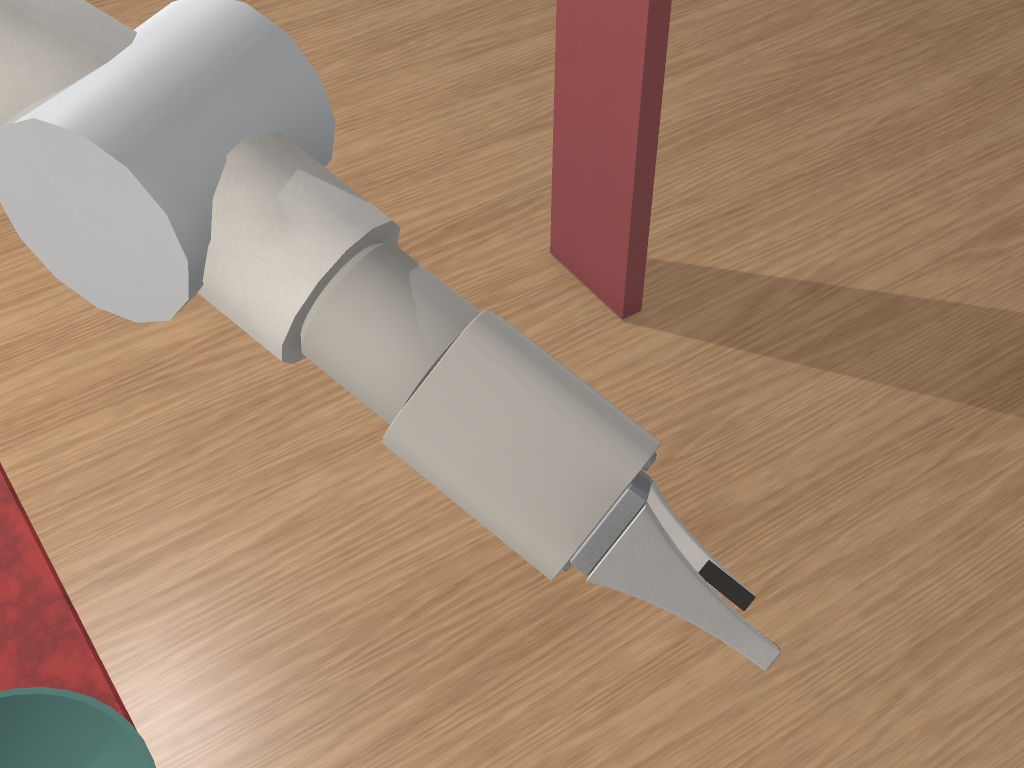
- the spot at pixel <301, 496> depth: 164.1 cm
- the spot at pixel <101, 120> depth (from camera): 34.4 cm
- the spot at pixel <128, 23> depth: 247.4 cm
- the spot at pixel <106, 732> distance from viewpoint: 50.3 cm
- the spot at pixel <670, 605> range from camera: 30.4 cm
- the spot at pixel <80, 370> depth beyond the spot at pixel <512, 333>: 145.5 cm
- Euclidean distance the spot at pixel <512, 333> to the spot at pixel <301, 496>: 133.1 cm
